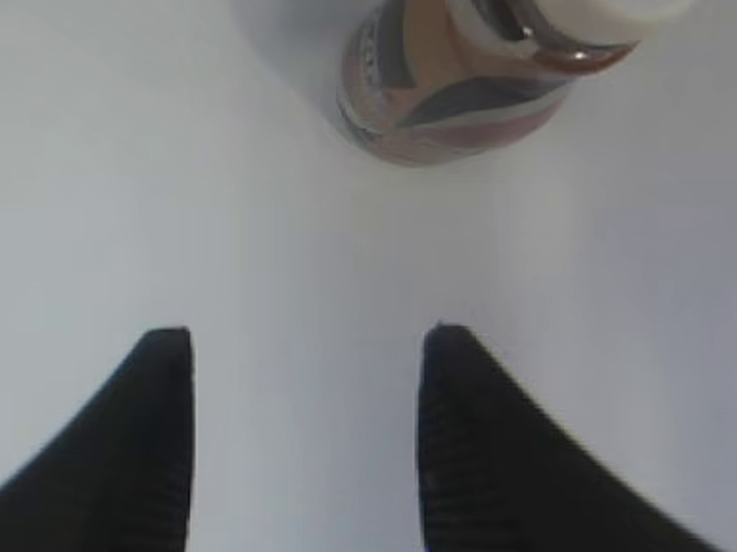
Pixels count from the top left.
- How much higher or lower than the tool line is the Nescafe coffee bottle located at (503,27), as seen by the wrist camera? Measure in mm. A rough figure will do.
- 22 millimetres up
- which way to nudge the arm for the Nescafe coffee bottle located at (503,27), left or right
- right
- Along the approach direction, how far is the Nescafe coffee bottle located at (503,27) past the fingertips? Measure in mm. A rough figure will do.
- 106 millimetres
